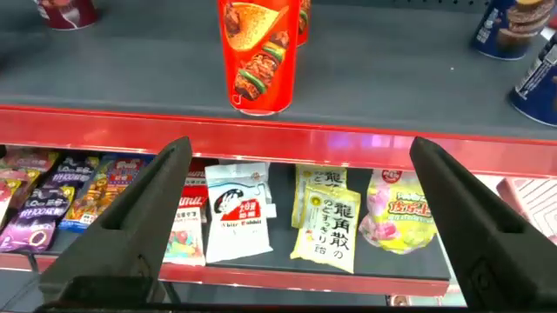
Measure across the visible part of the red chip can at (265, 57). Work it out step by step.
True size ≈ 6.0 cm
Endpoints: (224, 57), (295, 57)
Size in pixels = 295 - 224 = 71 px
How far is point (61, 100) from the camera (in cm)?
28.3
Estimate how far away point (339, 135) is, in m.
0.27
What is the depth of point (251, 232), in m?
0.62
